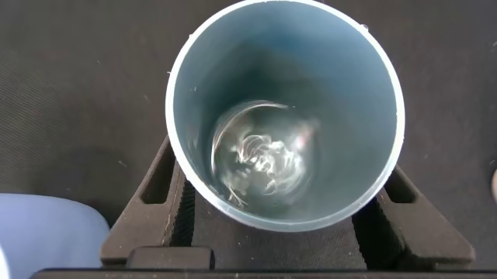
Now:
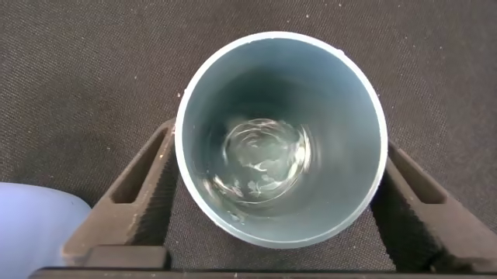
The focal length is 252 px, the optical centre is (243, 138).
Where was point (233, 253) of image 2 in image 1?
[237, 259]
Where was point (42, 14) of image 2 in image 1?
[59, 37]
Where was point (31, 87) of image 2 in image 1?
[48, 105]
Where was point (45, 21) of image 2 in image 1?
[61, 43]
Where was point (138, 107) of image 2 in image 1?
[148, 123]
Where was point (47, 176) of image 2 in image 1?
[63, 188]
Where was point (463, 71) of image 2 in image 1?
[449, 88]
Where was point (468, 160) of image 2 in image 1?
[455, 171]
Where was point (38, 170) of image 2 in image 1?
[54, 183]
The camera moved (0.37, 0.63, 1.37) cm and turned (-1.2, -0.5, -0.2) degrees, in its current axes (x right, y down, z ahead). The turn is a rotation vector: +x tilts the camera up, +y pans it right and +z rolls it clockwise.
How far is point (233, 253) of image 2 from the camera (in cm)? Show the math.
In image 1: (237, 259)
Lens distortion: small
Without the rotation = (237, 259) rotated by (1.2, 0.5, 0.2) degrees = (239, 253)
Parallax in x = 239 - 233 = 6 px, too small to triangulate
Depth ≈ 17.0 cm
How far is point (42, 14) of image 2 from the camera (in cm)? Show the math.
In image 1: (59, 37)
Lens distortion: small
Without the rotation = (59, 37) rotated by (1.2, 0.5, 0.2) degrees = (61, 31)
Parallax in x = 61 - 42 = 19 px
Pixels from centre = 61 - 243 = -182 px
Depth = (focal length × move right - pixels from centre × move ahead) / parallax = (252 × 0.37 - (-182) × 1.37) / 19 = (93.24 - (-249.34)) / 19 = 342.58 / 19 = 18.0 cm
